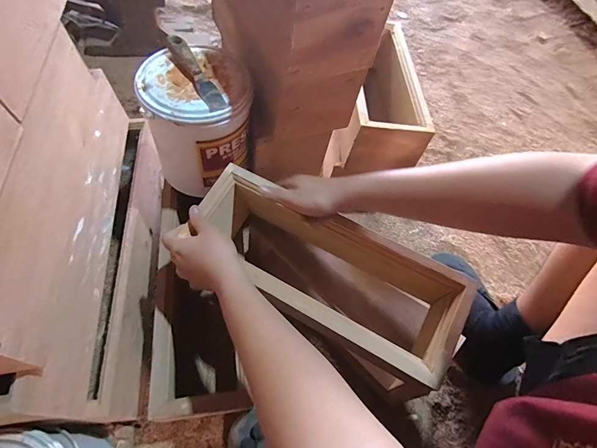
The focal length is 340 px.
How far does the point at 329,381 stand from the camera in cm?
31.7

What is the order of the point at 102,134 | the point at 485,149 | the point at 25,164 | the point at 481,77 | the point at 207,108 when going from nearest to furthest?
the point at 25,164 → the point at 207,108 → the point at 102,134 → the point at 485,149 → the point at 481,77

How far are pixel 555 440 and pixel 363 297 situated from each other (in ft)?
1.138

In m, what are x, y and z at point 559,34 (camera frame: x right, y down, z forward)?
(0.921, -0.667, 1.214)

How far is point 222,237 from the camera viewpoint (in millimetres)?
463

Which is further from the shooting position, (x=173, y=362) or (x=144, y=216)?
(x=144, y=216)

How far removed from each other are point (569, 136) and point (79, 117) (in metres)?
1.237

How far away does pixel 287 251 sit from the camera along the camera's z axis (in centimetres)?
60.8

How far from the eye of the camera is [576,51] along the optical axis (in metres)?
1.163

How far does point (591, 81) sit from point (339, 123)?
1.013m

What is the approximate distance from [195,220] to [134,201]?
264 mm

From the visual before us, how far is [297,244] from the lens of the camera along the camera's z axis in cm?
61.6

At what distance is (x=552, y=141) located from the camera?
0.995 m

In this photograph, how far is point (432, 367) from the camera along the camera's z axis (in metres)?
0.408

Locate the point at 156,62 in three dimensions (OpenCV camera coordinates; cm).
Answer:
(-22.3, -25.5, 54.3)

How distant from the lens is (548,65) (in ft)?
3.817

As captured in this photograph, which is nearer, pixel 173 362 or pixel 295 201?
pixel 295 201

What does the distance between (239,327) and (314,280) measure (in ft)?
0.811

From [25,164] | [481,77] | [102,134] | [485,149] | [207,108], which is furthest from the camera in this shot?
[481,77]

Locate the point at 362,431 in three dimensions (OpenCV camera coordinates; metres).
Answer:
(0.051, 0.167, 0.277)

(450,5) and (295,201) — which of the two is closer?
(295,201)

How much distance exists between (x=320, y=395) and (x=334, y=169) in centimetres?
53.7

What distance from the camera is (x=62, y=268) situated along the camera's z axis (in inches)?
18.18
